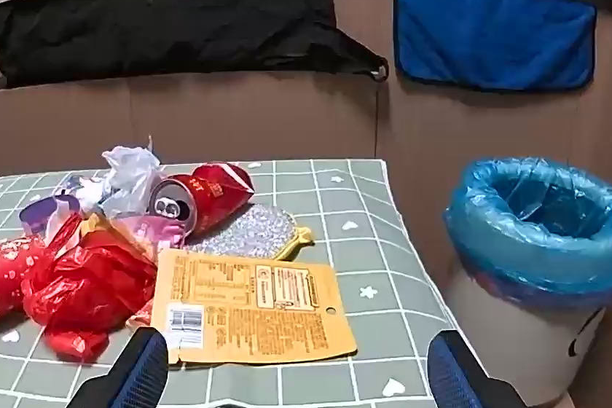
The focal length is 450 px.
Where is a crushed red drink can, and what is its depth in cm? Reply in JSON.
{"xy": [203, 197], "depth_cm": 38.2}
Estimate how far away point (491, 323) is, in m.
0.492
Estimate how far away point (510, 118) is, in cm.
68.4
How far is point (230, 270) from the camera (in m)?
0.345
